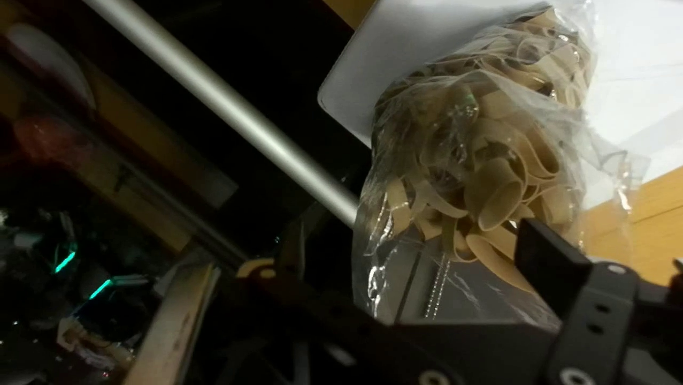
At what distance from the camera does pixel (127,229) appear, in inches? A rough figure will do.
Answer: 46 in or so.
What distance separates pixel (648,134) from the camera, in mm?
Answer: Its depth is about 316 mm.
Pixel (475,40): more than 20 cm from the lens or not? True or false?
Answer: True.
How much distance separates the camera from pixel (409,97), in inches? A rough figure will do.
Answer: 9 in.
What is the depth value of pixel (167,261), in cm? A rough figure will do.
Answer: About 120 cm from the camera.
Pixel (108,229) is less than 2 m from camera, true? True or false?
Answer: True.
